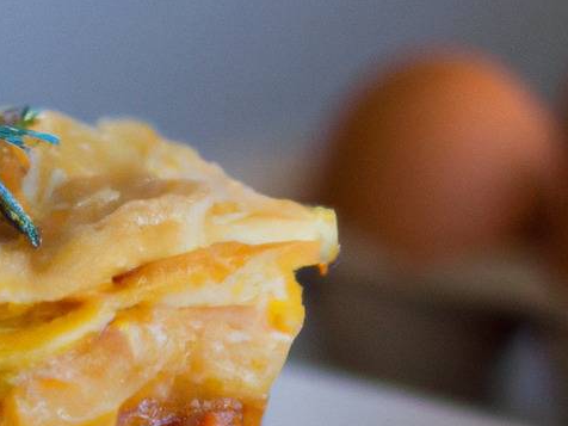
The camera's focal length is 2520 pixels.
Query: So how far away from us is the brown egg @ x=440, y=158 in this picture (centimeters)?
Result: 53.9 centimeters.
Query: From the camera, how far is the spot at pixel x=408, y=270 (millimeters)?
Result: 511 millimeters.
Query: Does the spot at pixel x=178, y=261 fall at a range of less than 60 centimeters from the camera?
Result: Yes.
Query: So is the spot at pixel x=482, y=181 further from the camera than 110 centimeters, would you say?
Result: No.
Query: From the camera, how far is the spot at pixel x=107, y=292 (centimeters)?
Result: 24.0 centimeters.
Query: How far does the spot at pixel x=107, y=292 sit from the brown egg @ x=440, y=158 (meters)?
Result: 0.311 meters.
